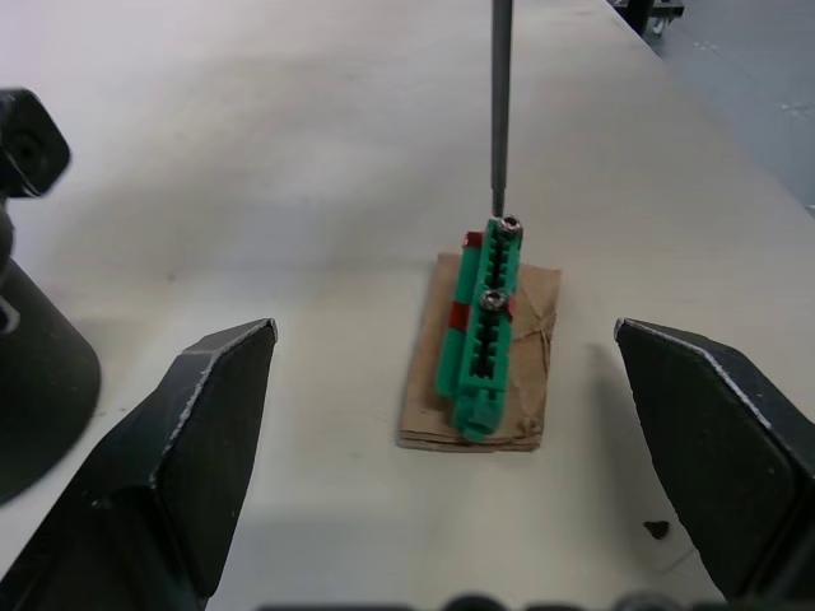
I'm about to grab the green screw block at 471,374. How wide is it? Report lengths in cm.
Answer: 1.4
